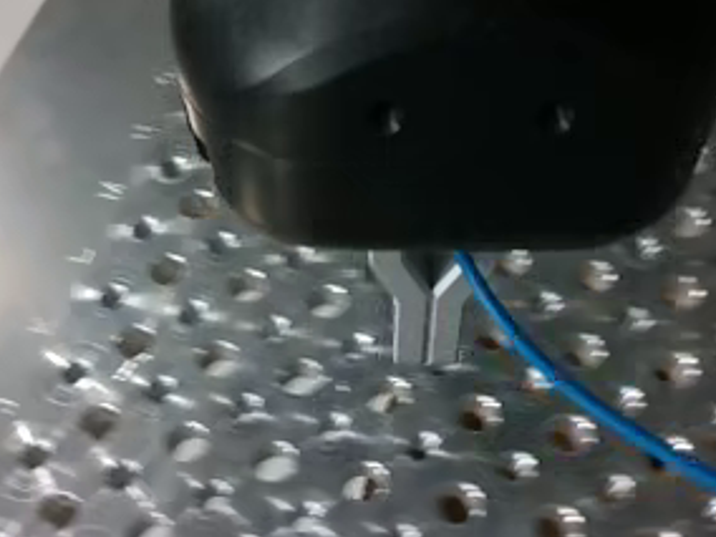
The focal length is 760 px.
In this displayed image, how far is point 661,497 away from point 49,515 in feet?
0.42

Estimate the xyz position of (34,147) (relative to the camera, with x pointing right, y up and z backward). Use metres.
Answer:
(-0.087, 0.032, -0.210)

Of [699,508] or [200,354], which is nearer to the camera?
[699,508]

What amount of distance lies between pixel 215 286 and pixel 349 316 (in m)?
0.03

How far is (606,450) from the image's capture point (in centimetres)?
16.1

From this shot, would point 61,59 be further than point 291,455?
Yes

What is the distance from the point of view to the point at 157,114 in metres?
0.21

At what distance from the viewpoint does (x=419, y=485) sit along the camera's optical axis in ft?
0.52

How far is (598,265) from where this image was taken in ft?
0.60

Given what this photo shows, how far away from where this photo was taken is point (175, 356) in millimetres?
176

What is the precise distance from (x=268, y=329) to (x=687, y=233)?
4.11 inches

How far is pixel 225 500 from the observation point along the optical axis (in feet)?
0.52

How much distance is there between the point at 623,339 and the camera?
6.84 inches

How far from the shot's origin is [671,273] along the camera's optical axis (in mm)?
182

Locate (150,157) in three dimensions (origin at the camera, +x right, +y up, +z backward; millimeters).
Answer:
(-55, 29, -206)

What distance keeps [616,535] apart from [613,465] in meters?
0.01

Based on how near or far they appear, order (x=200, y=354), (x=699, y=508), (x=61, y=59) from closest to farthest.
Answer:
(x=699, y=508) → (x=200, y=354) → (x=61, y=59)
